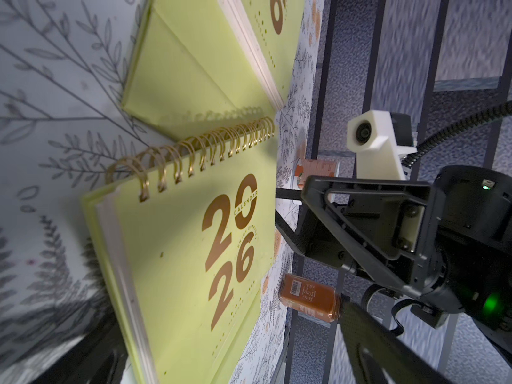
distance from fingertips to the barcode (inches) = 12
